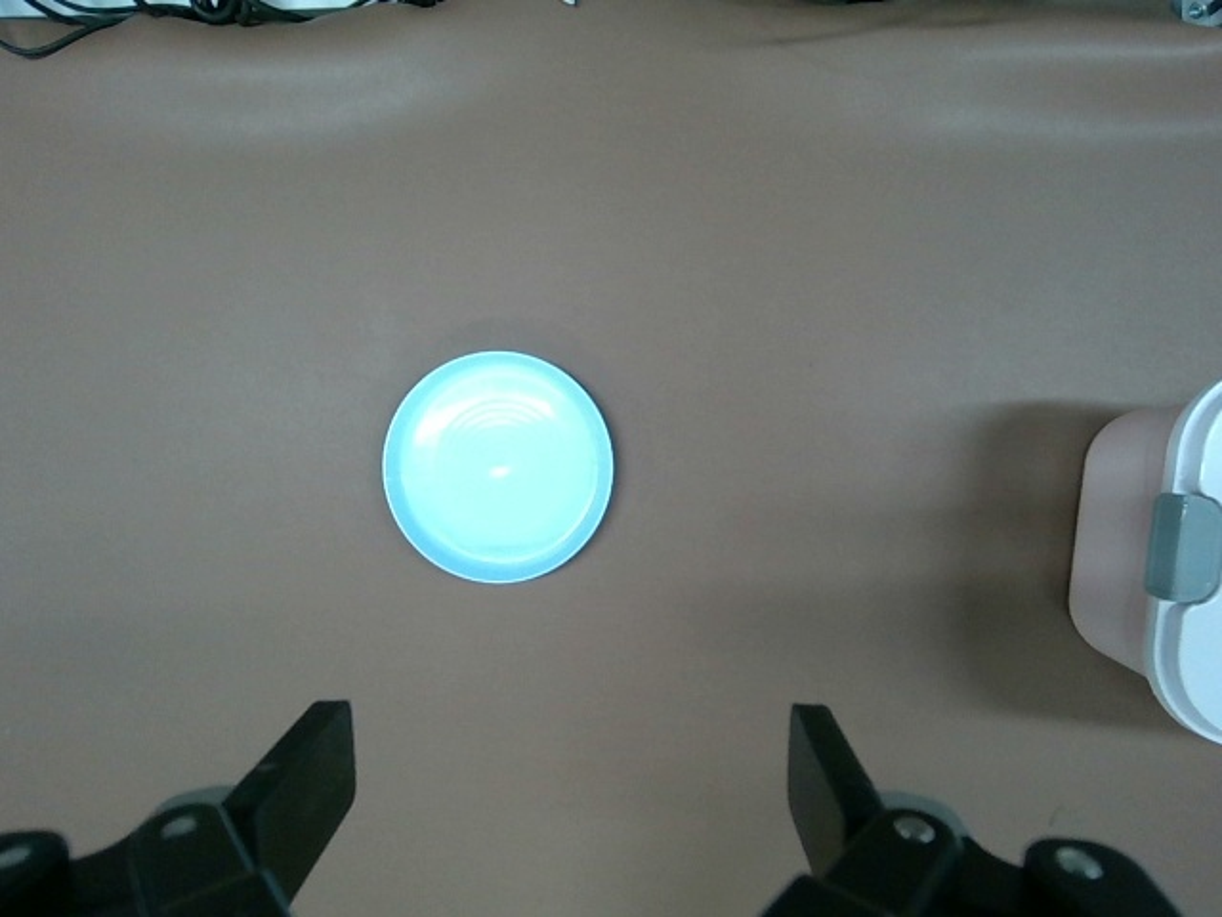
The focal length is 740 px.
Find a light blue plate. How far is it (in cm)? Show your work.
Pixel: (499, 463)
Endpoints: (498, 352), (498, 581)
Size in pixels = 581 − 352 = 229 px
Actual size ≈ 18.4 cm
Distance from the camera = focal length × actual size / size in pixels = 740 × 18.4 / 229 = 59.5 cm
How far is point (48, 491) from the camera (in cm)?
62.2
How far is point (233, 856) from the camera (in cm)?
9.8
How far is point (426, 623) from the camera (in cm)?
61.4
